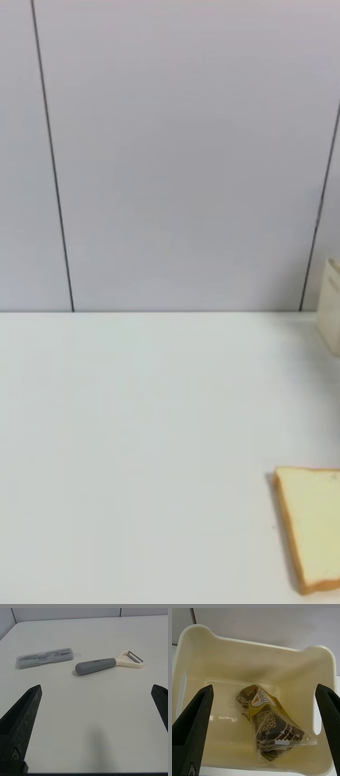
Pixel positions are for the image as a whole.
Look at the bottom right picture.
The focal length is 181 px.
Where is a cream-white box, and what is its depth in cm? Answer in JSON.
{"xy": [252, 645], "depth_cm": 15.8}
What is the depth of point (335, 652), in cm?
21.7
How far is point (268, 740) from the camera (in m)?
0.147
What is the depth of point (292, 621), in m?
0.168
